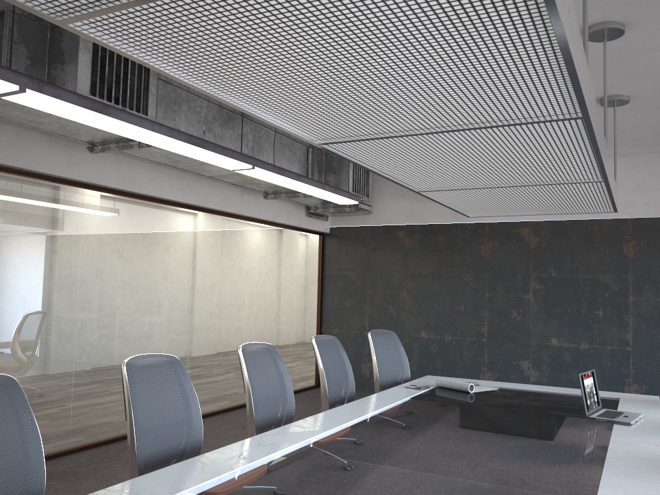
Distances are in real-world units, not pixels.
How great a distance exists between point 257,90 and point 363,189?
17.8 ft

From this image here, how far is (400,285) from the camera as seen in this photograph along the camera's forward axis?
9.09 m

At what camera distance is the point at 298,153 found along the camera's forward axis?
6.96m

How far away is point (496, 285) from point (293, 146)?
3.57 metres

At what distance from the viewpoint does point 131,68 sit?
14.1 ft

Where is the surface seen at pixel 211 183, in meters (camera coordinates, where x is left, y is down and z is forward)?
(1.38, -0.75, 7.05)

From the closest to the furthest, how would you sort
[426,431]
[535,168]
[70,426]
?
[426,431], [535,168], [70,426]

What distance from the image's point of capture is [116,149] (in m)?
4.94

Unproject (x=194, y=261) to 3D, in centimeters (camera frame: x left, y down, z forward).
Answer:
(156, 16, 695)

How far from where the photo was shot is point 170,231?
21.7 feet

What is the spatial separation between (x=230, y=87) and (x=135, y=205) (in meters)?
4.04

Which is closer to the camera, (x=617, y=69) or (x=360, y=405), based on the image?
(x=360, y=405)

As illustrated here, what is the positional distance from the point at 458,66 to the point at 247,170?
9.45 feet

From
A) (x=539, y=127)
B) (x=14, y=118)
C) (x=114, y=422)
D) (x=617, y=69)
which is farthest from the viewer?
(x=114, y=422)

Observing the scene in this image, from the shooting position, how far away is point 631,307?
767 centimetres

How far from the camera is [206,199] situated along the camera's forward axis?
274 inches

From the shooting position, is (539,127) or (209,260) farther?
(209,260)

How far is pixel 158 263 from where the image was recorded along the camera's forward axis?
6.44 meters

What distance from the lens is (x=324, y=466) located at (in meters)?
2.65

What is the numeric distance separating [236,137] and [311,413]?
357 cm

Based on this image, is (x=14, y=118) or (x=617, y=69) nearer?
(x=14, y=118)

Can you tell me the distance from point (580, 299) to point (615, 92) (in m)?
3.32

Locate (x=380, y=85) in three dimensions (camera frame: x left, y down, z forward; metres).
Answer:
(-0.20, -0.63, 2.37)
